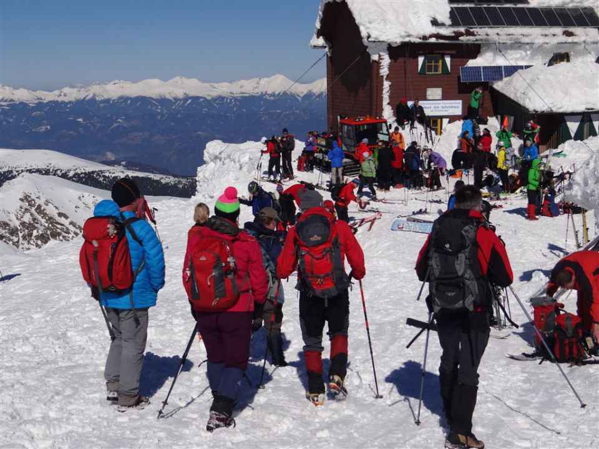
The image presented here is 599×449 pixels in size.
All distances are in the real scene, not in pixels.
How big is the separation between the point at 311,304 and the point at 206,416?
4.38 ft

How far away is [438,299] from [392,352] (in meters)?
2.95

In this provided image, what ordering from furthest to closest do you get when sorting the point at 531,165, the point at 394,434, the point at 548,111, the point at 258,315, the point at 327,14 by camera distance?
the point at 327,14 → the point at 548,111 → the point at 531,165 → the point at 258,315 → the point at 394,434

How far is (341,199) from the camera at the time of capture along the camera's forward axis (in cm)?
1459

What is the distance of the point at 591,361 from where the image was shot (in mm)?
6395

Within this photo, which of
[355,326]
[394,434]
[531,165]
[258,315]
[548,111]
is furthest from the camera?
[548,111]

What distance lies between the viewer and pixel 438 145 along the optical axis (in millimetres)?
25797

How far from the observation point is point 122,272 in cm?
531

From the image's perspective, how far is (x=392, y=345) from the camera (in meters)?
7.85

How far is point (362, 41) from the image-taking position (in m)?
26.1

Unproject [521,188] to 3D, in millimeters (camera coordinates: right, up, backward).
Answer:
(6812, 1118, -19312)

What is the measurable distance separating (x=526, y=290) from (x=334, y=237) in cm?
605

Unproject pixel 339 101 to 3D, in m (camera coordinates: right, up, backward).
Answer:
(1.97, 6.01, -30.89)

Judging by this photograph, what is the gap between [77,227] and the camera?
33.1 meters

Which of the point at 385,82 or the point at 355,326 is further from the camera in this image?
the point at 385,82

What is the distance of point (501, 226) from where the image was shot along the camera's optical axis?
47.3 ft

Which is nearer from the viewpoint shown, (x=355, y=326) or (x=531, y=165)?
(x=355, y=326)

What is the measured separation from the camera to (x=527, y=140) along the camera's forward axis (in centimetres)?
2038

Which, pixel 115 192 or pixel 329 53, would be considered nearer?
pixel 115 192

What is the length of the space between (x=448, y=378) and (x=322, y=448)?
1.14 m

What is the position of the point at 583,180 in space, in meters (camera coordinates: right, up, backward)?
(5.21, 0.81, -11.59)

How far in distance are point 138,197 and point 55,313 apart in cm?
493

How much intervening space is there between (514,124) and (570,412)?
22124mm
